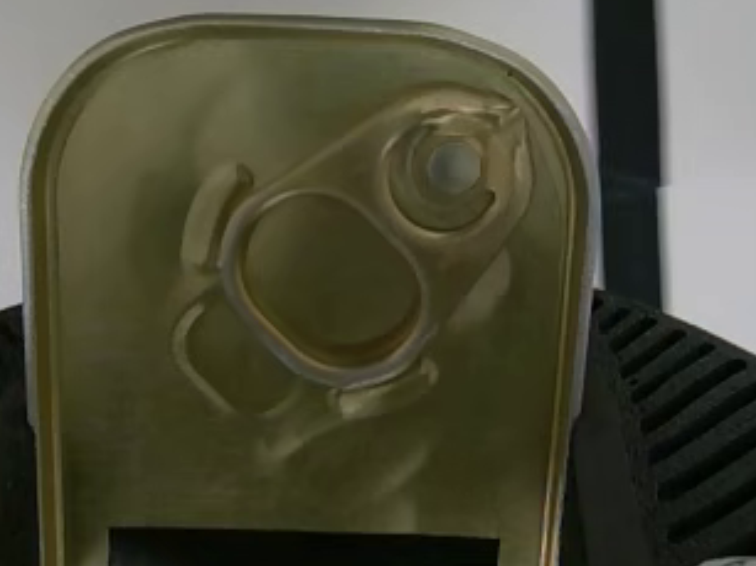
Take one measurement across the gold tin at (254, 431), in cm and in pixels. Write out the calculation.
True size ≈ 5.0 cm
Edge pixels: (38, 431), (567, 431)
Apparent size = 567 - 38 = 529 px
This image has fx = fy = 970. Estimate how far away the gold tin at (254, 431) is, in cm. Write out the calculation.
Depth = focal length × true size / apparent size = 970 × 5.0 / 529 = 9.2 cm
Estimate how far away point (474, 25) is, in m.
0.269
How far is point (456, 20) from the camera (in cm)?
26.9
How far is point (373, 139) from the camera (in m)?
0.089
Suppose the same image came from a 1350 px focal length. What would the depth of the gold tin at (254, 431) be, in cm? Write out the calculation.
Depth = focal length × true size / apparent size = 1350 × 5.0 / 529 = 12.8 cm
